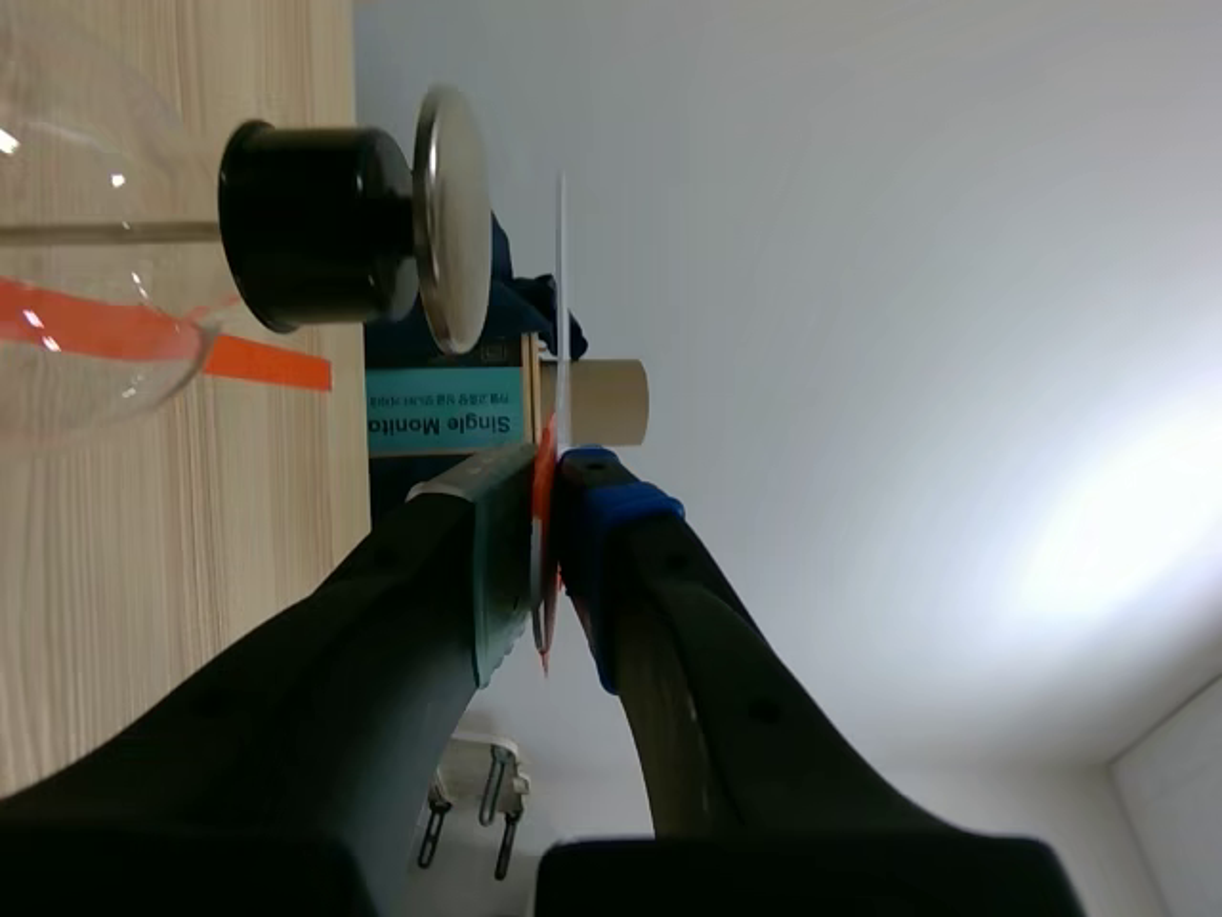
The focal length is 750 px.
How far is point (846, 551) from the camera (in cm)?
150.5
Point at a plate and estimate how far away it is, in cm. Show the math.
Position in the image: (453, 218)
Edges: (452, 88), (452, 354)
Span in the image = 354 - 88 = 266 px
Physical span ~ 4.7 cm
Depth = focal length * physical span / span in the image = 750 * 4.7 / 266 = 13.3 cm
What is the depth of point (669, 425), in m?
1.268
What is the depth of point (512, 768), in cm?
206.4
